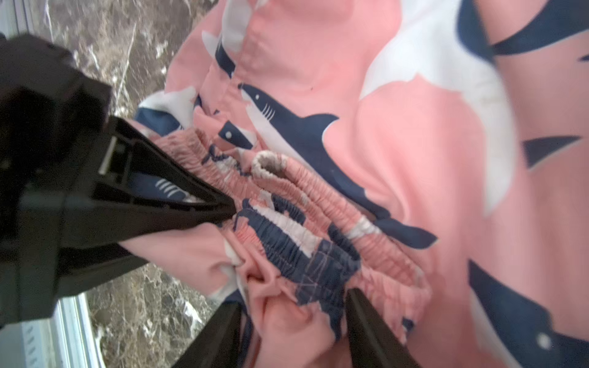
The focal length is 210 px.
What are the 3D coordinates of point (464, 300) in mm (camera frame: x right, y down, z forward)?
(81, 51, 97)

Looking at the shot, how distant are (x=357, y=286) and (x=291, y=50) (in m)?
0.136

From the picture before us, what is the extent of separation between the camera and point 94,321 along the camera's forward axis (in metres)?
0.210

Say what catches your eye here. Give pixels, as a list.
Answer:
- gathered waistband (287,197)

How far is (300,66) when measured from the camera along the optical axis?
0.137 metres

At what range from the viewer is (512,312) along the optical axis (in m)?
0.086

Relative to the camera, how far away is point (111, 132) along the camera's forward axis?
91mm

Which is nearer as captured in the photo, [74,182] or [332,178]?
[74,182]

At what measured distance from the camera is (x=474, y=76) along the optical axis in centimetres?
9.6

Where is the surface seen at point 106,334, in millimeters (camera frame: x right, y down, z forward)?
(-181, 136, 200)

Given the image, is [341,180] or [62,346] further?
[62,346]

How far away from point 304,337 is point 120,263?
83 millimetres

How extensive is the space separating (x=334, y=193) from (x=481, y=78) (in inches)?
3.26

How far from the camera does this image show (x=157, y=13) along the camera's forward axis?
8.53 inches

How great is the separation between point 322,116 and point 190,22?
0.170m

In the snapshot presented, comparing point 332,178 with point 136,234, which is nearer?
point 136,234

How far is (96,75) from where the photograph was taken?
25.2cm

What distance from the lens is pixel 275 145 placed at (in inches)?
5.40
